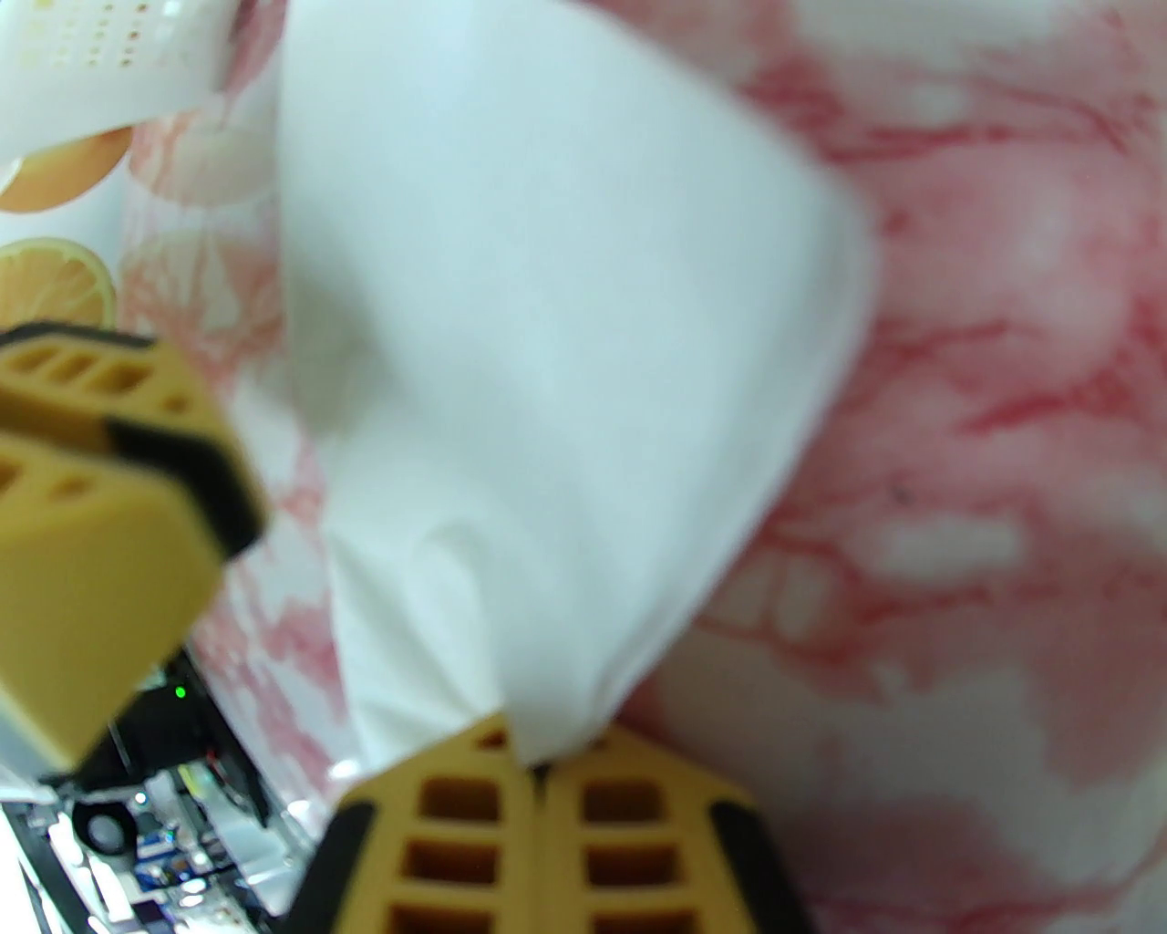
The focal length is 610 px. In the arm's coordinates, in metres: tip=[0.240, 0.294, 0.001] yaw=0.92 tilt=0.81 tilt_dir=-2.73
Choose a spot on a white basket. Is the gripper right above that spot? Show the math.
White basket: pixel (139, 40)
Going straight down, the gripper lands at: (574, 735)
Gap right in the picture ≈ -0.154 m
Gap up in the picture ≈ 0.186 m
Picture right, in the arm's axes = (cos(yaw), sin(yaw)) = (cos(0.92), sin(0.92)) = (0.606, 0.796)
Picture up, in the arm's axes = (-sin(yaw), cos(yaw)) = (-0.796, 0.606)
Move = gap right × picture right + gap up × picture up = -0.154 × (0.606, 0.796) + 0.186 × (-0.796, 0.606) = (-0.241, -0.010) m
Target = tip + move = (0.240, 0.294) + (-0.241, -0.010) = (-0.001, 0.284) m
Distance to move = √((-0.241)² + (-0.010)²) = 0.241 m
Lined up (within 0.02 m)? 0.241 ≥ 0.02, so no
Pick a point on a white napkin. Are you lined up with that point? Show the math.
White napkin: pixel (577, 299)
Going straight down, the gripper lands at: (574, 735)
Gap right in the picture ≈ 0.006 m
Gap up in the picture ≈ 0.068 m
Picture right, in the arm's axes = (cos(yaw), sin(yaw)) = (cos(0.92), sin(0.92)) = (0.606, 0.796)
Picture up, in the arm's axes = (-sin(yaw), cos(yaw)) = (-0.796, 0.606)
Move = gap right × picture right + gap up × picture up = 0.006 × (0.606, 0.796) + 0.068 × (-0.796, 0.606) = (-0.050, 0.046) m
Target = tip + move = (0.240, 0.294) + (-0.050, 0.046) = (0.190, 0.340) m
Distance to move = √((-0.050)² + 0.046²) = 0.068 m
Lined up (within 0.02 m)? 0.068 ≥ 0.02, so no
